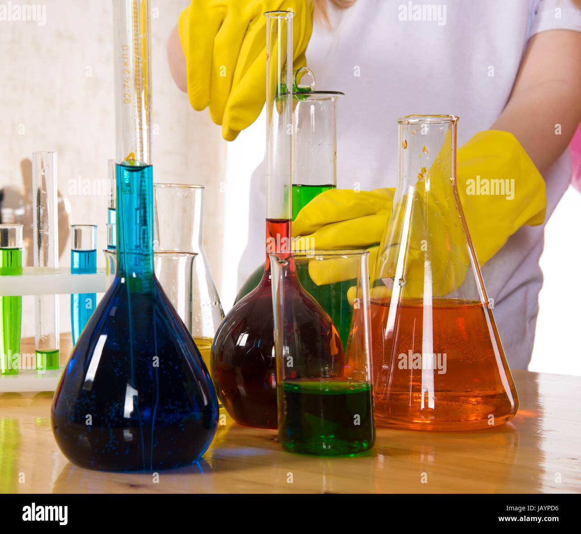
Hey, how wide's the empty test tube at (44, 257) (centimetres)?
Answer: 1.7 cm
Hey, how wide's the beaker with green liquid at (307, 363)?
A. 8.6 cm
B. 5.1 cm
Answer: B
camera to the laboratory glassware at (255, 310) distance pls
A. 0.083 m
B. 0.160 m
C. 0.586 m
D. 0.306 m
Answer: C
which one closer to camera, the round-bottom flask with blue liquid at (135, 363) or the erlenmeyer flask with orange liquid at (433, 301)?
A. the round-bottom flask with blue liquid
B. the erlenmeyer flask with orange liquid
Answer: A
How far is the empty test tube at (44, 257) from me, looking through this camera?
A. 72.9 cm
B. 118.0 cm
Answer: A
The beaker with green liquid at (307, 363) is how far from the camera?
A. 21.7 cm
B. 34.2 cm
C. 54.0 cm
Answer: C
